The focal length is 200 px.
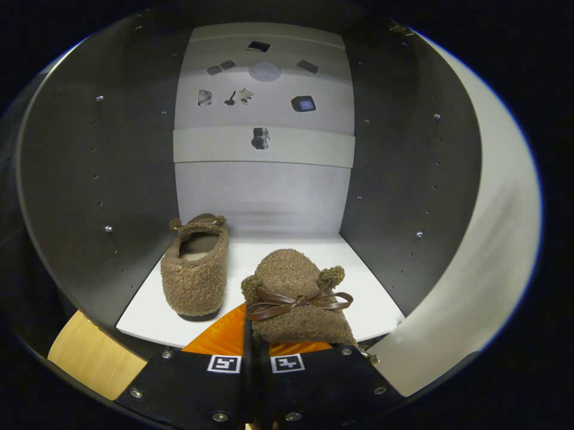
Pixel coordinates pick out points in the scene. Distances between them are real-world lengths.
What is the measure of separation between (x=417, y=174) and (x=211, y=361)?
257 millimetres

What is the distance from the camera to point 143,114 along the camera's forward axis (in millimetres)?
174

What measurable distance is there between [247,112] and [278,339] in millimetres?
361

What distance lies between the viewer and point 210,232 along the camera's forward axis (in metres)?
0.236

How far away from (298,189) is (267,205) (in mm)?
66

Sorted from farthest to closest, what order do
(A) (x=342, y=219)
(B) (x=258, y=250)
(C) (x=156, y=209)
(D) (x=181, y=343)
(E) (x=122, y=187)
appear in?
(A) (x=342, y=219) → (B) (x=258, y=250) → (C) (x=156, y=209) → (E) (x=122, y=187) → (D) (x=181, y=343)

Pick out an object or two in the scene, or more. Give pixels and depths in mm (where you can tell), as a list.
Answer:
- cabinet (404,197): 215 mm
- matching slipper (298,303)
- brown fuzzy slipper (195,272): 144 mm
- white shelf (147,322): 135 mm
- pale door (488,251)

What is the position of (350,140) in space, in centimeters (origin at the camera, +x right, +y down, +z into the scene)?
(12.7, -16.4, 34.0)

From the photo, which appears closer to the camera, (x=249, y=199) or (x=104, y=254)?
(x=104, y=254)

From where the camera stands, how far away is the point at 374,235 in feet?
0.933

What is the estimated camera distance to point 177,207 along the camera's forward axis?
33.6 cm

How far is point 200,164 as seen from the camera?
31.6 centimetres

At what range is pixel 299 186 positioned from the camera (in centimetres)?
36.1

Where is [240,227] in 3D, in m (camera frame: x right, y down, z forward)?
(-0.091, 0.029, 0.374)

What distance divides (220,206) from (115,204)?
210 millimetres

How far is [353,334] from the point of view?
6.41 inches

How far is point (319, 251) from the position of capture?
0.335 meters

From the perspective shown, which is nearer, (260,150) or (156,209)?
(156,209)
